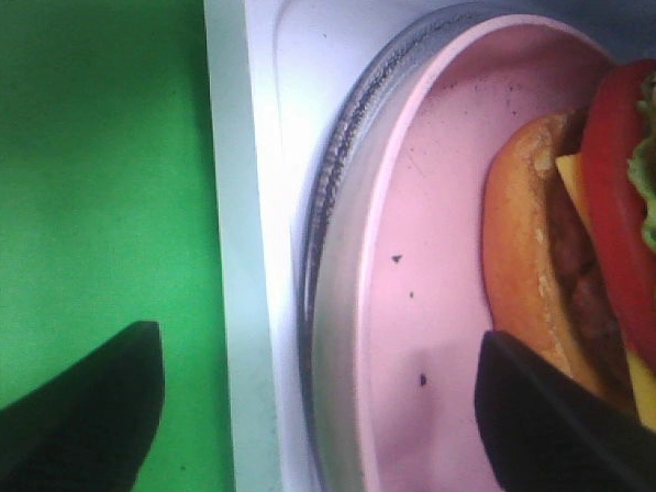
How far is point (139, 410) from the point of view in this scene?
0.104 m

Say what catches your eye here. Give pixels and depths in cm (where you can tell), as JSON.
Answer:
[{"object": "clear glass turntable", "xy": [329, 157]}, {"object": "round pink plate", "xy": [414, 310]}, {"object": "burger", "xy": [590, 244], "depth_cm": 14.4}]

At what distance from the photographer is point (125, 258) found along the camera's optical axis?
15.9 cm

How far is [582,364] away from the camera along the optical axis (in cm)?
15.3

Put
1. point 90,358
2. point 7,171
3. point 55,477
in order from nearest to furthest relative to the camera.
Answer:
1. point 55,477
2. point 90,358
3. point 7,171

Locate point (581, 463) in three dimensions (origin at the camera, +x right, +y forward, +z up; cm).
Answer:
(3.8, 8.4, -3.2)

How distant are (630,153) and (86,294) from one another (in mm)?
143

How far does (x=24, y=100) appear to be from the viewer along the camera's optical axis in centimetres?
15.0

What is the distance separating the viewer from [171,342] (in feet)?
0.536

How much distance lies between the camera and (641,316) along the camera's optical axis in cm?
12.9

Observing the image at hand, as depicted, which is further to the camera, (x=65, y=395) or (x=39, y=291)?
(x=39, y=291)

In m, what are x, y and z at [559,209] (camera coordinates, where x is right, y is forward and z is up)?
(0.063, 0.151, 0.010)

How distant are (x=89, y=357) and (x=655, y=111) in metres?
0.129

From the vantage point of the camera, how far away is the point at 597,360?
15.2 cm

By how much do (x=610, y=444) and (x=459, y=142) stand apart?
0.368 feet

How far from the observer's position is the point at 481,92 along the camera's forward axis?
0.587 feet

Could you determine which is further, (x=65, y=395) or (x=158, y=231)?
(x=158, y=231)

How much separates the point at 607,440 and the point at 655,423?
0.068m
